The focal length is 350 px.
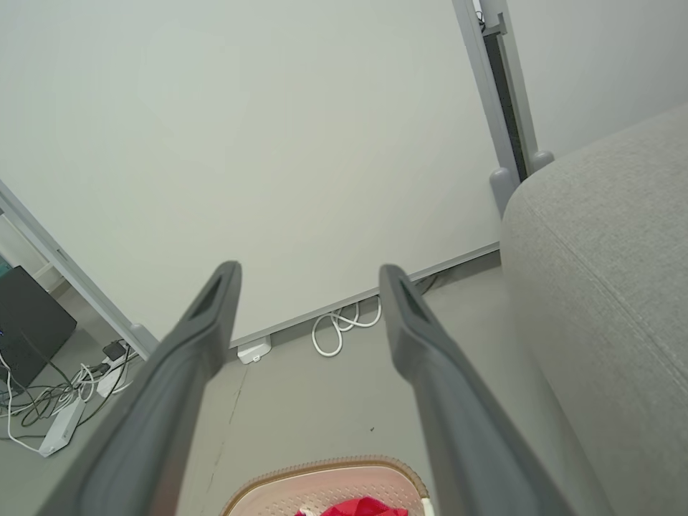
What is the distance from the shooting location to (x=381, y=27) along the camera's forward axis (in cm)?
58.0

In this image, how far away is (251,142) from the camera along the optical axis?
2.194 feet

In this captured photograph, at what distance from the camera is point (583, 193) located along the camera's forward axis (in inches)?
14.42

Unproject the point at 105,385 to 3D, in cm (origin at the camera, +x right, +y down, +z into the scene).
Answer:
(-85.3, 45.6, 117.0)

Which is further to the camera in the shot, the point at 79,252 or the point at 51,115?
the point at 79,252

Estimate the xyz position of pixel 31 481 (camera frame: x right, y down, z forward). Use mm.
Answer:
(-942, 679, 938)

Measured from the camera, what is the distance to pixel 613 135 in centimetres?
44.0

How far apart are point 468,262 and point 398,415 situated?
0.43m

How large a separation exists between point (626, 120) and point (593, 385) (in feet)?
2.01

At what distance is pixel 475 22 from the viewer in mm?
586

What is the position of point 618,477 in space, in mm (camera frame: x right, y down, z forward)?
(214, 171, 280)

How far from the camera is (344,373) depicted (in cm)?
78.9

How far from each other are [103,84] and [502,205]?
32.02 inches

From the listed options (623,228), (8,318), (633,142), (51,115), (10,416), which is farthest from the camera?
(8,318)

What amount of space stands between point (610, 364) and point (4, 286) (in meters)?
2.36

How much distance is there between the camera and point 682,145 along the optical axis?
0.34 meters

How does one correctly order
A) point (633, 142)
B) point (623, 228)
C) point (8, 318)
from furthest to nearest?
point (8, 318) → point (633, 142) → point (623, 228)

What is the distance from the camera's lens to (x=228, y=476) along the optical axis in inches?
27.20

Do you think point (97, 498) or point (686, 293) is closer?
point (97, 498)

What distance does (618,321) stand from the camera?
0.876ft

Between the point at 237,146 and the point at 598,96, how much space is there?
26.42 inches

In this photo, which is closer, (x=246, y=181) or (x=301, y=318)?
(x=246, y=181)

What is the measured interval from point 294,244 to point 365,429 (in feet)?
1.32
